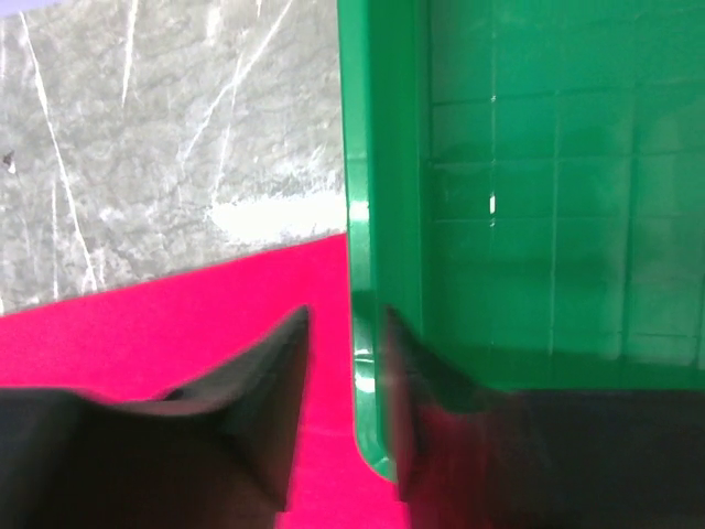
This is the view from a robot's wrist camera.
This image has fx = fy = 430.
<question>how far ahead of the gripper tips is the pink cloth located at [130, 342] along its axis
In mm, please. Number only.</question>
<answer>57</answer>
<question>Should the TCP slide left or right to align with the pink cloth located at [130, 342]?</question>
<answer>left</answer>
